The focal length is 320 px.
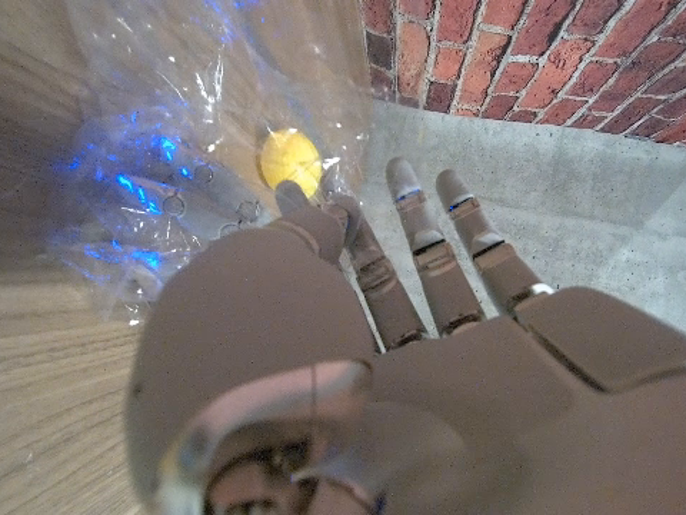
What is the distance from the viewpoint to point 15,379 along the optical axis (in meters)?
0.152

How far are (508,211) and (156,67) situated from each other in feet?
2.754

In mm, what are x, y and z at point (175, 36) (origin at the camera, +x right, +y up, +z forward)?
(-98, 120, 200)

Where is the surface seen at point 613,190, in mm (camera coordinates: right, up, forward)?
(705, 158, 776)

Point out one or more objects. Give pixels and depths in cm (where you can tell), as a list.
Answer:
- wrap (152, 150): 18.6 cm
- lemon (290, 158)

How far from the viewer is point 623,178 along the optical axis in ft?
2.540

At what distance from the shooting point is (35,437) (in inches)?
6.46

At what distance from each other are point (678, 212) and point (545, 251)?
332 millimetres

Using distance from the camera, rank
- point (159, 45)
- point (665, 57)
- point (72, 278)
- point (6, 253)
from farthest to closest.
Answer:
point (665, 57) → point (159, 45) → point (72, 278) → point (6, 253)

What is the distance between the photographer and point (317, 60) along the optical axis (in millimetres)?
426

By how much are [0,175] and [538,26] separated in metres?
0.663

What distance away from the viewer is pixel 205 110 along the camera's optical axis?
0.230 metres

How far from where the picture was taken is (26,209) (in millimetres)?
145

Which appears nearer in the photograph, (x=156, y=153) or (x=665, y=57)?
(x=156, y=153)

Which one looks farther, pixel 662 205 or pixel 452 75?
pixel 662 205

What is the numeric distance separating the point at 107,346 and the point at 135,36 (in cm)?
15.7

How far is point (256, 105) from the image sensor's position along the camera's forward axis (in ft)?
0.972

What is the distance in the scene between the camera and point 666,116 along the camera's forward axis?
2.072 ft
